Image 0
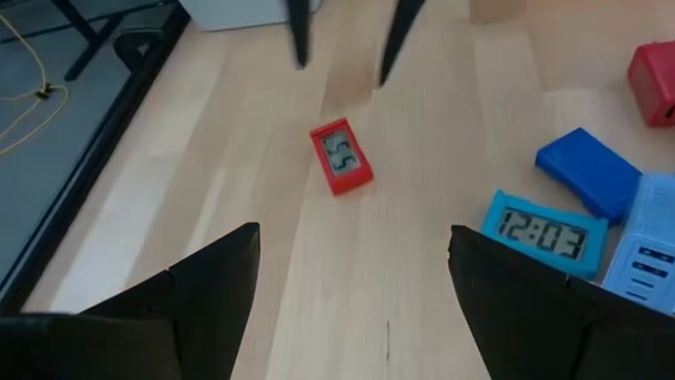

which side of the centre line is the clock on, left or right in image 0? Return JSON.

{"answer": "right"}

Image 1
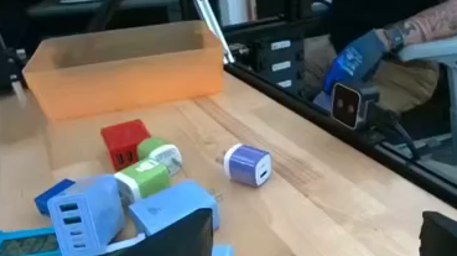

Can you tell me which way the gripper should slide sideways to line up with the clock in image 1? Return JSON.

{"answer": "left"}

